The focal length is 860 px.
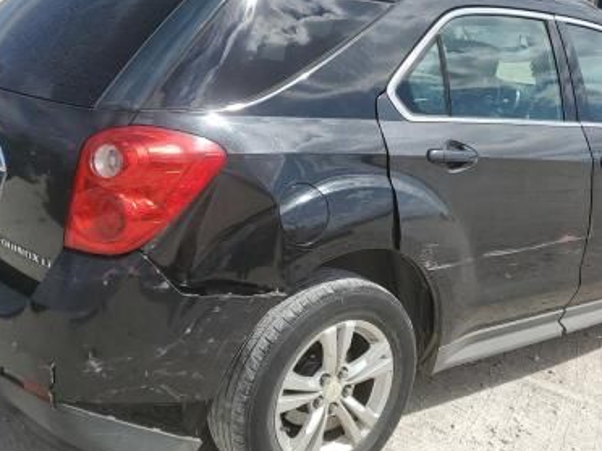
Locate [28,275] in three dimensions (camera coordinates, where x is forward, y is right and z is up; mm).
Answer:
(2573, -801, -147)

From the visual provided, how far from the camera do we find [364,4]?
2898 mm

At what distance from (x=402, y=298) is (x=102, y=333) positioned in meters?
1.13

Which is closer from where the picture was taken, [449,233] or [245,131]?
[245,131]

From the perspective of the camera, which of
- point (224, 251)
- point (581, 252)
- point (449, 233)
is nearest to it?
point (224, 251)

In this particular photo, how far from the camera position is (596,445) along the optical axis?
339 centimetres

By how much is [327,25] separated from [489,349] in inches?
57.9

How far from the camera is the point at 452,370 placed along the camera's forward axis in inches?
156

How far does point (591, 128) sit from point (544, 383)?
3.92ft

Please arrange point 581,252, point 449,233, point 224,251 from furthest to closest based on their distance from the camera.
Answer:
point 581,252, point 449,233, point 224,251

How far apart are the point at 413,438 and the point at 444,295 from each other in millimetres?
642

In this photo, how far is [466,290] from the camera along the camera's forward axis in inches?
124

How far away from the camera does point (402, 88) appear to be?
2.92 metres

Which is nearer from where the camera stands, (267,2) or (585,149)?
(267,2)

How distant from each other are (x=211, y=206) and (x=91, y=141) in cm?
38

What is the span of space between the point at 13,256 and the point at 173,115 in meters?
0.67

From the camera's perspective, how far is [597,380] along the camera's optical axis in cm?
397

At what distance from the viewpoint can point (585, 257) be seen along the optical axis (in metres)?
3.61

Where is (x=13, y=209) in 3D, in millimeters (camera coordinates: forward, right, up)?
(2607, -856, 49)

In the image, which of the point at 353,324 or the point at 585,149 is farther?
the point at 585,149

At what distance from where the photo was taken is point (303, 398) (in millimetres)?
2780

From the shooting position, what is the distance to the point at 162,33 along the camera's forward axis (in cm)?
256

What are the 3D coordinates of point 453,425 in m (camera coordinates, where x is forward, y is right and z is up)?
(3.46, 0.62, -0.81)
